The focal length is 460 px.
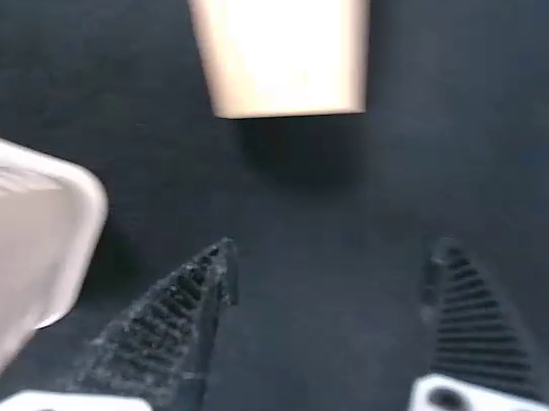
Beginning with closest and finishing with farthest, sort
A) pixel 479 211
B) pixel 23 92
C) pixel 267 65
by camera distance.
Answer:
pixel 267 65 < pixel 23 92 < pixel 479 211

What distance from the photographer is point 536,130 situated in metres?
0.227

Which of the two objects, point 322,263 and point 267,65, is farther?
point 322,263

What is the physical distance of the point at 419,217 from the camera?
0.222m

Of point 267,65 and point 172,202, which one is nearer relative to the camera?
point 267,65

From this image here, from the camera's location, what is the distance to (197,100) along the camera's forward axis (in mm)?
201

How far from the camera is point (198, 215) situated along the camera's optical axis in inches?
8.11

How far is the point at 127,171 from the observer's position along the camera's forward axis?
199 millimetres

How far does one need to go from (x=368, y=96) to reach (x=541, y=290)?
0.133m

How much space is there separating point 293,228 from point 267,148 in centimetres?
3.9

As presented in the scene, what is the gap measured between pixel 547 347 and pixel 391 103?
0.493 ft

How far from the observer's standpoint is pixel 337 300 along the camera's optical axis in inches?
8.67

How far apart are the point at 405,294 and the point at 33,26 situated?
20.5 cm

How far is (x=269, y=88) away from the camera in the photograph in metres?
0.159

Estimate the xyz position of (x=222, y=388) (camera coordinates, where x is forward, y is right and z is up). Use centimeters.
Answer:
(21.5, -2.4, -8.5)

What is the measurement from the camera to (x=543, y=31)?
223mm

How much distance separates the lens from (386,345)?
0.742ft

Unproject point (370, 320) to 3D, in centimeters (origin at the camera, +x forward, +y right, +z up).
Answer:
(22.4, 4.6, -5.6)

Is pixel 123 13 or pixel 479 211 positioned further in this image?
pixel 479 211

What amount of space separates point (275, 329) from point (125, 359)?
13.4cm

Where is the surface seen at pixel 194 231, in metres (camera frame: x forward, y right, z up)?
(0.206, -0.036, -0.012)

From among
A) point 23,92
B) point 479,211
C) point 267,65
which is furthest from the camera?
point 479,211

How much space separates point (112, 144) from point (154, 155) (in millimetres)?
18
